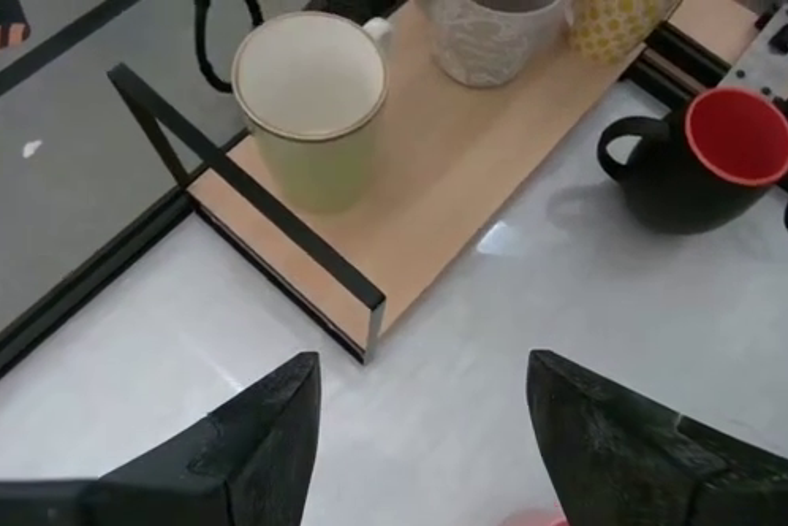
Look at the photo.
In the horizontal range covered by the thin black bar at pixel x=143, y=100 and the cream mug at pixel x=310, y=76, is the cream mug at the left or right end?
Right
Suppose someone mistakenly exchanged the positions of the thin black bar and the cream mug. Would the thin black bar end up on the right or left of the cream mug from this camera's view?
Right
